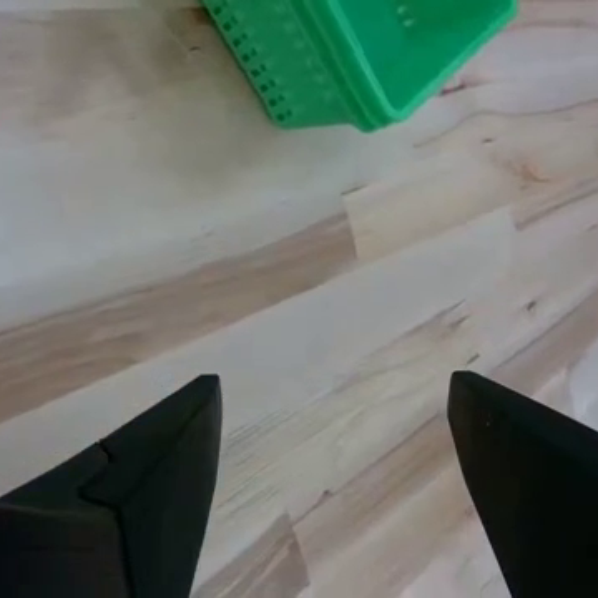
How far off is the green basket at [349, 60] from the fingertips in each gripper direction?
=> Right by 0.011 m, up by 0.071 m and forward by 0.104 m
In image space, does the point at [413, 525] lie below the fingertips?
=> Yes
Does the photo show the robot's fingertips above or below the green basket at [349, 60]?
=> Below
